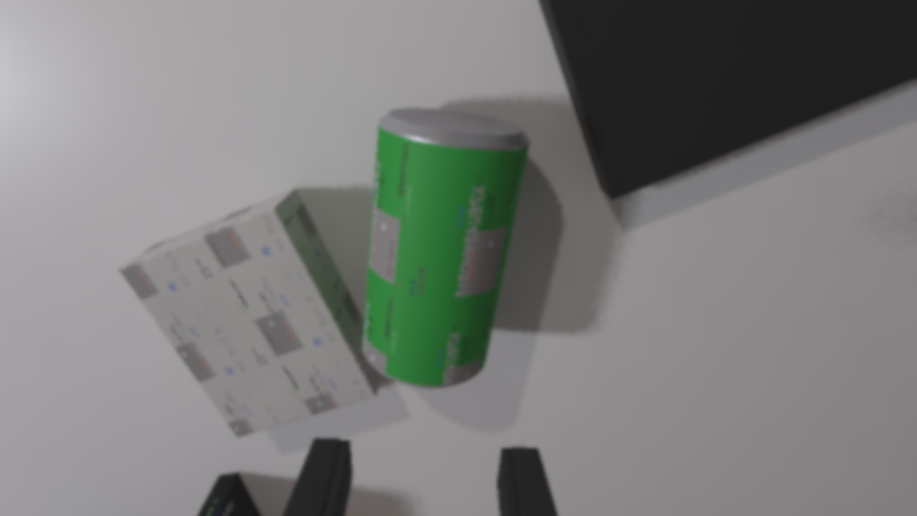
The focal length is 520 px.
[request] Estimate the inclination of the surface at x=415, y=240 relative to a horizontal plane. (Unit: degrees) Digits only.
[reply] 19
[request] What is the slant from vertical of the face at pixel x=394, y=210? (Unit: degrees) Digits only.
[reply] 50
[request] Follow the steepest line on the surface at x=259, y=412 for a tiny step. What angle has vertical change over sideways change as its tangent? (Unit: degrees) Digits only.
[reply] 0
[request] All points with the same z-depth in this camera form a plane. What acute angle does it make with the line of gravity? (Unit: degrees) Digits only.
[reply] 67
